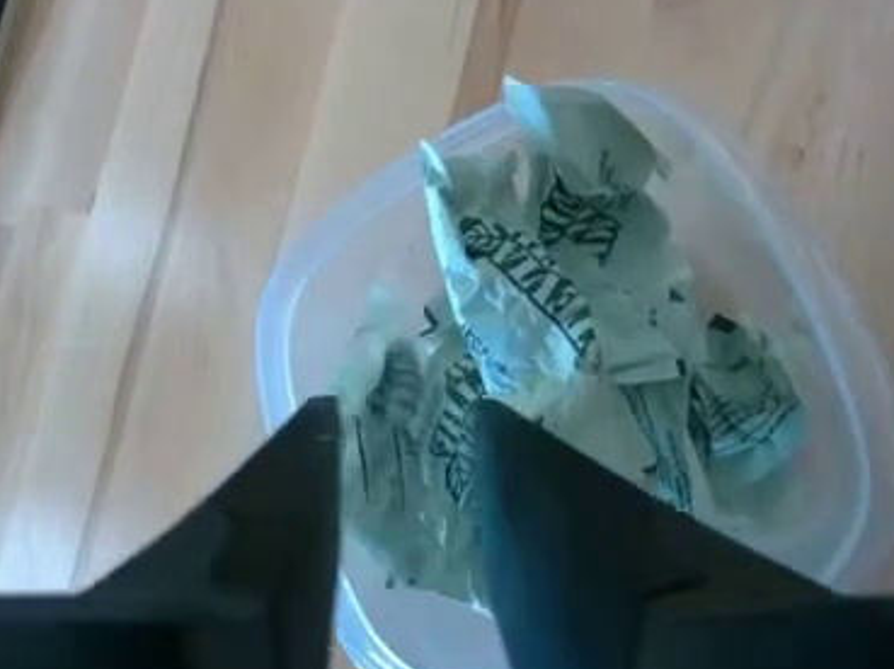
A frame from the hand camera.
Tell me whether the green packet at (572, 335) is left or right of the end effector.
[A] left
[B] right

B

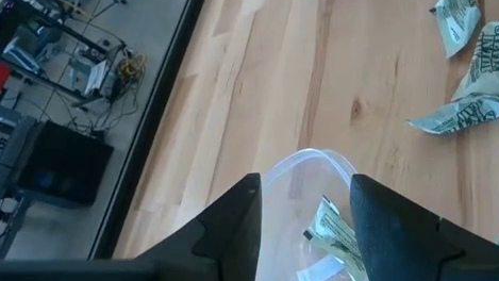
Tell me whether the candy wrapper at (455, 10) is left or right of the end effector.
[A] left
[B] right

B

